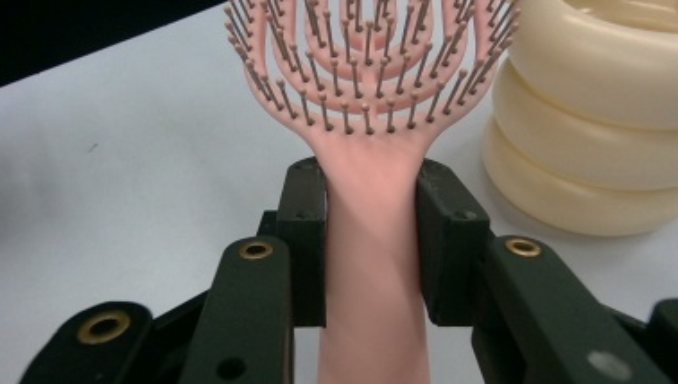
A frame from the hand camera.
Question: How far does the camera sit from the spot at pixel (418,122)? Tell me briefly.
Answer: Somewhere near 0.094 meters.

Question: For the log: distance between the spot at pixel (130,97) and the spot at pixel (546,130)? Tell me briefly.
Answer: About 0.307 meters apart.

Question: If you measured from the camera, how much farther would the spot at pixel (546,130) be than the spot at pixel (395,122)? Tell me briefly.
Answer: It's 0.070 meters farther away.

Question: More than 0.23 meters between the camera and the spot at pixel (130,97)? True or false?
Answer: True

